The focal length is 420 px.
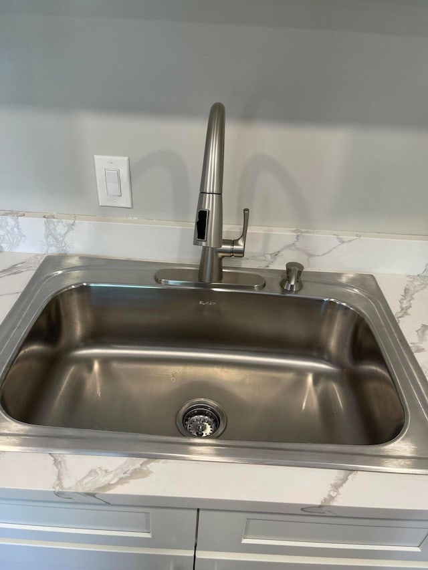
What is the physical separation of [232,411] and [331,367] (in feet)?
0.84

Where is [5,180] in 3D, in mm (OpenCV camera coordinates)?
(-471, -236, 946)

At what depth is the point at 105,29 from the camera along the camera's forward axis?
0.78 m

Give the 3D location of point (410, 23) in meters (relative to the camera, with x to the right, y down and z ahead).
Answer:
(0.36, -0.48, 0.76)

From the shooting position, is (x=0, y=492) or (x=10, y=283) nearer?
(x=0, y=492)

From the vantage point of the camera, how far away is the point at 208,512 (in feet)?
1.86

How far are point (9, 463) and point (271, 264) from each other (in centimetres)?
67

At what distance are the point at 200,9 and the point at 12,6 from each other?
0.35 metres

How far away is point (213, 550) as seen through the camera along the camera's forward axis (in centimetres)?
64

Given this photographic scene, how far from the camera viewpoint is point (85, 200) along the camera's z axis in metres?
0.96

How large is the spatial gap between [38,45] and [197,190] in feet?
1.35

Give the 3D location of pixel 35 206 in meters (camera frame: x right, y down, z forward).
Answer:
(-0.42, -0.18, 0.98)

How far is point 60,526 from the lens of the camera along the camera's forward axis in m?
0.62

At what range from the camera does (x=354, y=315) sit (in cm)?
89

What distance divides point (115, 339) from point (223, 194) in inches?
16.5

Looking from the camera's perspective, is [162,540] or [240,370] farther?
[240,370]

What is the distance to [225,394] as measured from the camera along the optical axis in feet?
2.94

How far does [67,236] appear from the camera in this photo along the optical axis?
0.98 metres

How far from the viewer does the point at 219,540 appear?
0.61 metres

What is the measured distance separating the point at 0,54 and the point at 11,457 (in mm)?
742

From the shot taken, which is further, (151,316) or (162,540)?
(151,316)
